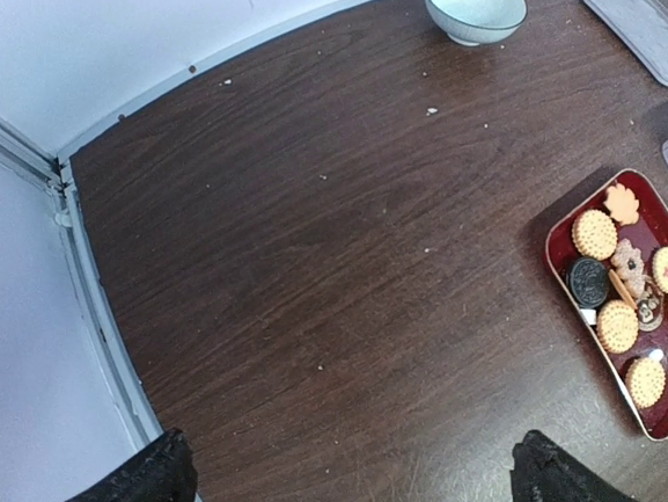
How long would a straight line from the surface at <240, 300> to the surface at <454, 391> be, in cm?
19.2 cm

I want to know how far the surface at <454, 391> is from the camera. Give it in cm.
29.1 cm

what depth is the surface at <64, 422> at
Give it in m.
0.248 m

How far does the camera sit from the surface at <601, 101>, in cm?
35.6 cm

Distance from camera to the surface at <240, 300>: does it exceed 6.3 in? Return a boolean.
true

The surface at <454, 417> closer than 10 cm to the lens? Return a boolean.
false

